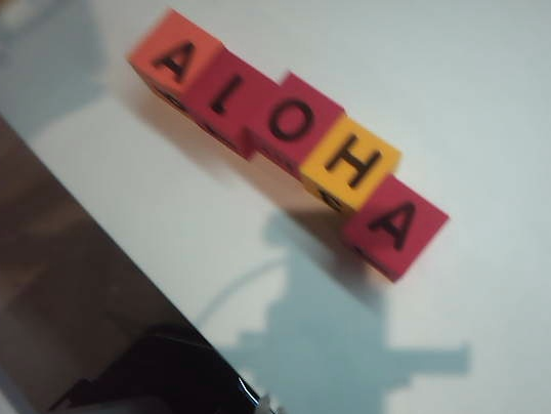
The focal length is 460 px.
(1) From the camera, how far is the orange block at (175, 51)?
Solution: About 13.1 in
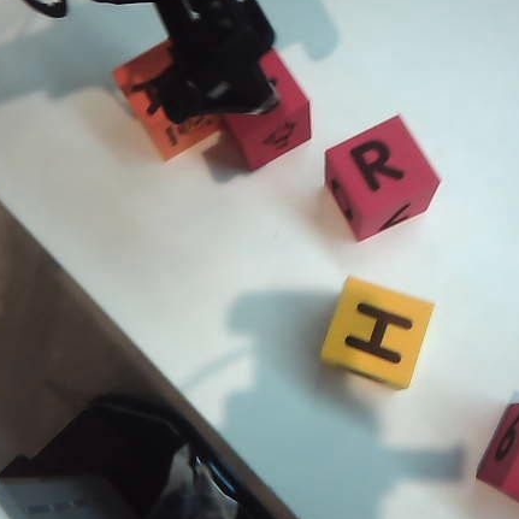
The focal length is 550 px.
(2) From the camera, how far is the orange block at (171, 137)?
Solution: About 15.2 in
